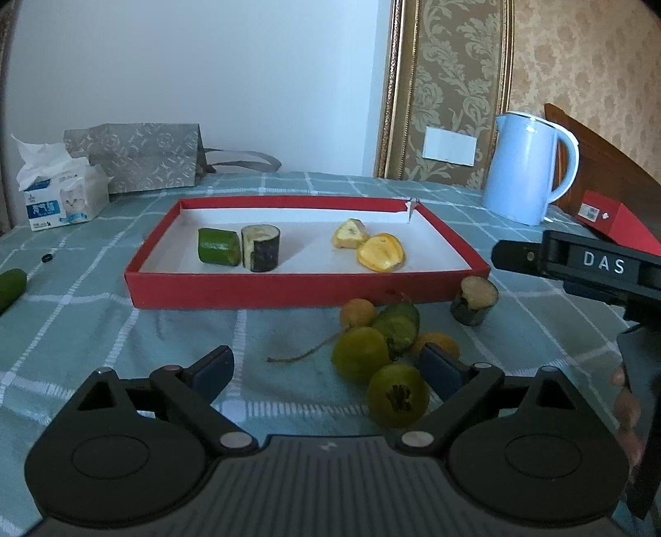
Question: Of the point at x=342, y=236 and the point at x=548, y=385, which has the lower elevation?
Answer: It's the point at x=342, y=236.

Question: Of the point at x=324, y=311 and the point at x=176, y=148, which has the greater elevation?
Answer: The point at x=176, y=148 is higher.

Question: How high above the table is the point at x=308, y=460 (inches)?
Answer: It's 3.5 in up.

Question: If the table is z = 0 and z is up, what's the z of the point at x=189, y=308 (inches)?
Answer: Its height is 0.0 in.

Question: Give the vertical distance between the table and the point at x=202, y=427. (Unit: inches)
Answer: Its height is 3.3 in.

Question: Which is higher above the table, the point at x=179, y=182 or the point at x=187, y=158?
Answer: It's the point at x=187, y=158.

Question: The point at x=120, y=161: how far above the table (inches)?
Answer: It's 2.6 in up.

